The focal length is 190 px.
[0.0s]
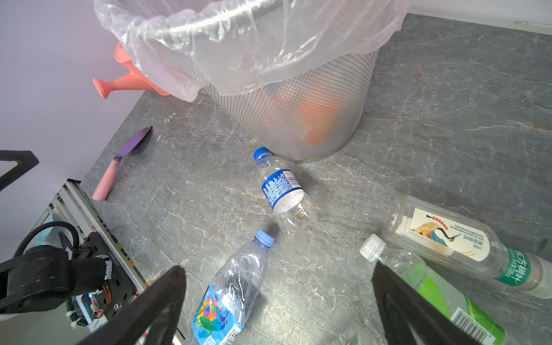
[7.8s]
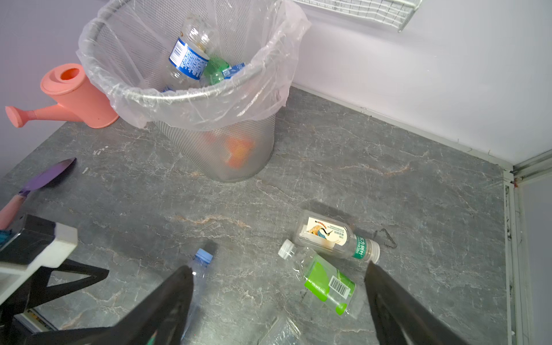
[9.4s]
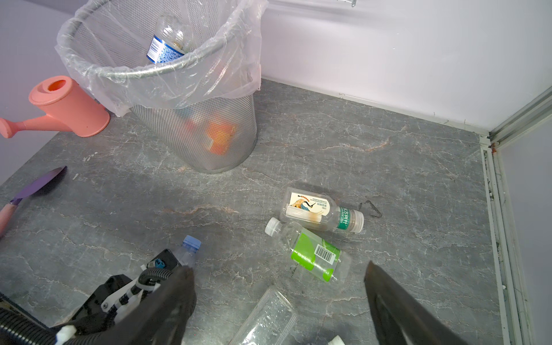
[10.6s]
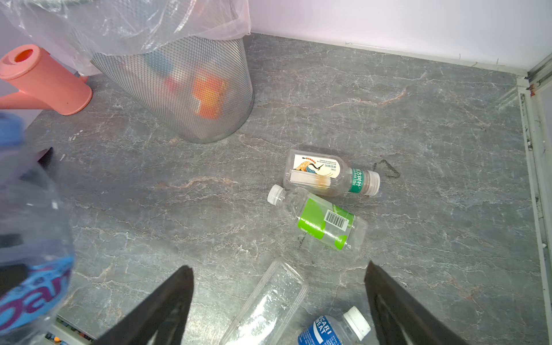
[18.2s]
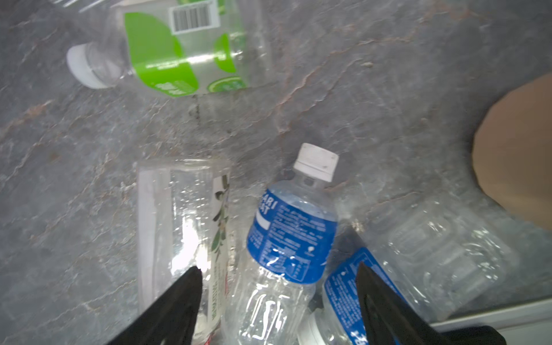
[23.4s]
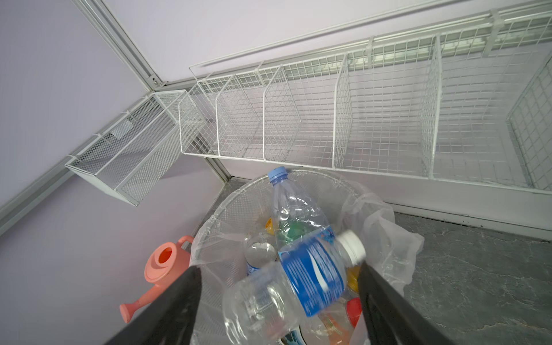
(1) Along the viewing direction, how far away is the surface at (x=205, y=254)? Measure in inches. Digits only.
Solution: 11.7
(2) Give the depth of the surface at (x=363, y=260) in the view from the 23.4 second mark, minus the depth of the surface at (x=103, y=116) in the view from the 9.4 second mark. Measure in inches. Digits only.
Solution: -14.1
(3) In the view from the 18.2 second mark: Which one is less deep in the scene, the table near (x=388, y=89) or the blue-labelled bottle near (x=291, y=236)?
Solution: blue-labelled bottle
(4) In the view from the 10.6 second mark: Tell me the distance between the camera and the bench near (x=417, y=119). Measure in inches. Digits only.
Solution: 15.9
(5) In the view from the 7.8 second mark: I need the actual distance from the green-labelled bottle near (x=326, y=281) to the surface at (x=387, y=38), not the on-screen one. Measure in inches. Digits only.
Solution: 19.2
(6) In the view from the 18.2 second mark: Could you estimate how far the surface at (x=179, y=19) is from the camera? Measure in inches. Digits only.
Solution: 5.1
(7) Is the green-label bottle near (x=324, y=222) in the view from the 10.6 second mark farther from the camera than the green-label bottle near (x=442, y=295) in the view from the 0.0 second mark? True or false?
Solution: True.
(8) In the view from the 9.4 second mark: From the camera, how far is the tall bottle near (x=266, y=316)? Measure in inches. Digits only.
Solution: 11.5
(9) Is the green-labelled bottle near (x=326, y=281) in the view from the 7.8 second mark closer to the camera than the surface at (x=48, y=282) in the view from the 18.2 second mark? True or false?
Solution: False.
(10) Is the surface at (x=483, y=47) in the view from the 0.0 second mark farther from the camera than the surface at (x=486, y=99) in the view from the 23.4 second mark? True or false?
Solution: True.
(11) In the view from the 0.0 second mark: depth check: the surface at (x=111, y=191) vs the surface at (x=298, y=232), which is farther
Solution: surface at (x=111, y=191)
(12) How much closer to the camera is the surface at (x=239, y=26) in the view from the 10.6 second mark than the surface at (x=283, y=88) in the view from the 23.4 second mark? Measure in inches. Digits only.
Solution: 4.8
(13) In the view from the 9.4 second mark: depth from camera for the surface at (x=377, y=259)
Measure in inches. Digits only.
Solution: 14.9
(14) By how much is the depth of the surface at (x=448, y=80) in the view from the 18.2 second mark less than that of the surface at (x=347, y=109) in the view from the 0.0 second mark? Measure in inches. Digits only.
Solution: 3.1
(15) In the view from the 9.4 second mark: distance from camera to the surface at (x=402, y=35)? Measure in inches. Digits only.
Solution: 17.4
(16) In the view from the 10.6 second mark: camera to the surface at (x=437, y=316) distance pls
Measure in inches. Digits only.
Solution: 11.1
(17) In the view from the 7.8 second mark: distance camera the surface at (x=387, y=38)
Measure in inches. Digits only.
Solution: 16.8
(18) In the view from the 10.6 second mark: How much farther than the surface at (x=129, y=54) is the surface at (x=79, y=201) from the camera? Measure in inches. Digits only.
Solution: 7.6
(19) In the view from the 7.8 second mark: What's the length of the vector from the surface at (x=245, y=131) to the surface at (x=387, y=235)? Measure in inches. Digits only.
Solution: 14.3
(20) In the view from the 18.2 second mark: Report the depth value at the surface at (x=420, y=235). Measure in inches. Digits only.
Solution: 7.1
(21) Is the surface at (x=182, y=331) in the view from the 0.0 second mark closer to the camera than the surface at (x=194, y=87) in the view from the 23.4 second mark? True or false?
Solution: True.
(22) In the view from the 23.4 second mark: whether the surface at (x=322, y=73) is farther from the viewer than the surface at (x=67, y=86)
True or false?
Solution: False.
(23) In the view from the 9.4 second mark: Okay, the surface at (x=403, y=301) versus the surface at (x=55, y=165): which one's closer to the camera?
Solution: surface at (x=403, y=301)
